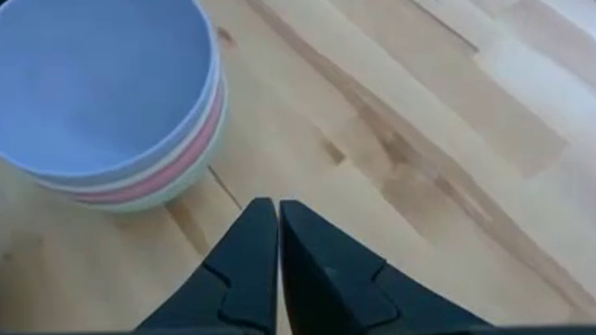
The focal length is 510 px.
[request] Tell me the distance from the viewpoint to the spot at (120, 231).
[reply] Approx. 0.378 metres.
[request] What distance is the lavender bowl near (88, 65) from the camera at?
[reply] Approx. 0.350 metres.
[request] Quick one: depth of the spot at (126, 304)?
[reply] Approx. 0.358 metres.
